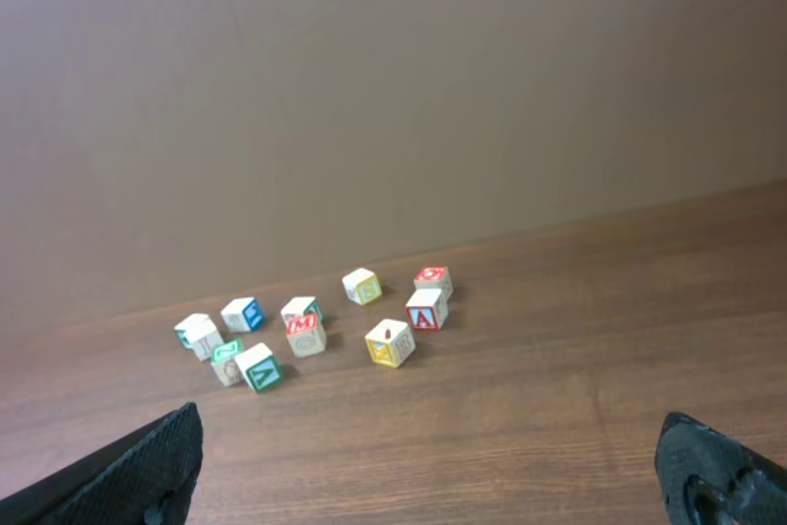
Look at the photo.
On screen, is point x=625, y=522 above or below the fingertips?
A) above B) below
B

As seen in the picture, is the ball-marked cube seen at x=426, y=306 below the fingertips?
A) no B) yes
A

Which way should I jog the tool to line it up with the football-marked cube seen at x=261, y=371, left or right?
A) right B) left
B

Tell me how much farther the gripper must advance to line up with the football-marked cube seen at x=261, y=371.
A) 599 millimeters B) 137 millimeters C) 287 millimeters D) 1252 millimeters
C

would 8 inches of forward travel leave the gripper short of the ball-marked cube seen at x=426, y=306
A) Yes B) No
A

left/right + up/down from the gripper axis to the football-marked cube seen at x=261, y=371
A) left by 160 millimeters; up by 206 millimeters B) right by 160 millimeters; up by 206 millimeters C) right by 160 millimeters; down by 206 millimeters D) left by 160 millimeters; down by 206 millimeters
D

